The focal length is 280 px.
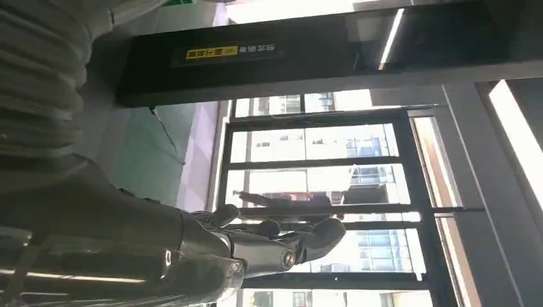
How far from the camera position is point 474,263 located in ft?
6.368

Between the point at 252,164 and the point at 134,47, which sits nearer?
the point at 134,47

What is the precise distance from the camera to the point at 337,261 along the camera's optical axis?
2407mm

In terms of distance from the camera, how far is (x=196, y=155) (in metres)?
2.610

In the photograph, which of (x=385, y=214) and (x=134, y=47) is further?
(x=385, y=214)

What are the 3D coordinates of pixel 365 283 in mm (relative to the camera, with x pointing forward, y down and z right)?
(2268, 1058, 770)

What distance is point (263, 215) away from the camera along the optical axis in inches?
112.10

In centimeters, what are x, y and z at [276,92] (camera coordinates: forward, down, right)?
(45.6, -10.4, 0.7)

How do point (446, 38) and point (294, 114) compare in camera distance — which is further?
point (294, 114)

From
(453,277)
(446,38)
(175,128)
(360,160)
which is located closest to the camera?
(446,38)

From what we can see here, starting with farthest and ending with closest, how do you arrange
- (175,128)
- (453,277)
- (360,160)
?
(360,160), (453,277), (175,128)

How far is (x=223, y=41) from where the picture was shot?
490 millimetres

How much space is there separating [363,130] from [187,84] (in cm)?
271.0

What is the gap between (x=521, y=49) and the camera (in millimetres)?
394

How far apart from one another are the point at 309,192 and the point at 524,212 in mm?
1639

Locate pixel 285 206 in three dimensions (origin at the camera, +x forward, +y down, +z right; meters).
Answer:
(2.832, 0.519, 0.144)

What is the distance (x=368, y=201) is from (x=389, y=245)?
452mm

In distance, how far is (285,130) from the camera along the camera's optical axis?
123.77 inches

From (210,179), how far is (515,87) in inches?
99.13

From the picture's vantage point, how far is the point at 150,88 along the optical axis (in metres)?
0.469

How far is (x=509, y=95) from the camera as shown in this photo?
4.789 feet

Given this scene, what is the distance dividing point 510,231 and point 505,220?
0.249 feet

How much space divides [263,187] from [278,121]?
788 mm
